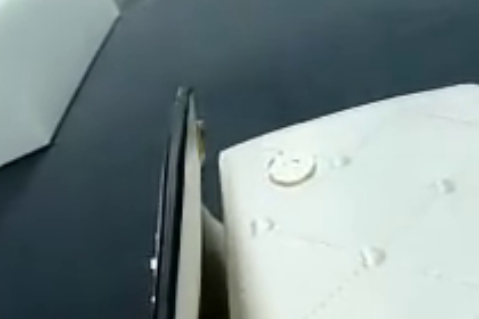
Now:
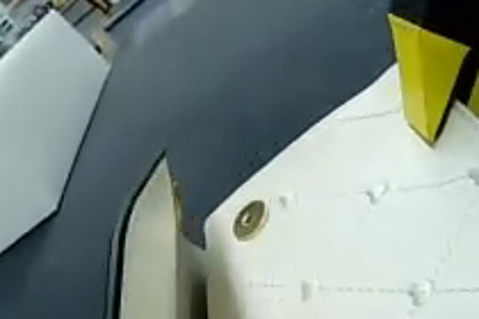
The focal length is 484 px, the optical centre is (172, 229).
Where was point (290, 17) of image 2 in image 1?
[329, 9]
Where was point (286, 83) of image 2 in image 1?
[322, 72]
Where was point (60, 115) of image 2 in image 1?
[64, 49]
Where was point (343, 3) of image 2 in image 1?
[388, 10]
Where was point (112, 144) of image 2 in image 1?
[116, 90]
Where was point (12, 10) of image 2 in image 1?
out of view
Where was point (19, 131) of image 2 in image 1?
[23, 55]
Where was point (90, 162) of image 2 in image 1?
[87, 104]
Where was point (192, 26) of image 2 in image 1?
out of view
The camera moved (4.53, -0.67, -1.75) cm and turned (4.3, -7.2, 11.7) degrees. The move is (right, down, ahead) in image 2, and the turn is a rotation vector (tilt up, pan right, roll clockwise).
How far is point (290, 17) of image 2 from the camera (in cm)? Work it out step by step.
In image 1: (329, 9)
Lens distortion: too large to triangulate
Estimated depth ≈ 43.6 cm
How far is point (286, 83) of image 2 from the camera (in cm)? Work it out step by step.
In image 1: (322, 72)
Lens distortion: too large to triangulate
Estimated depth ≈ 35.5 cm
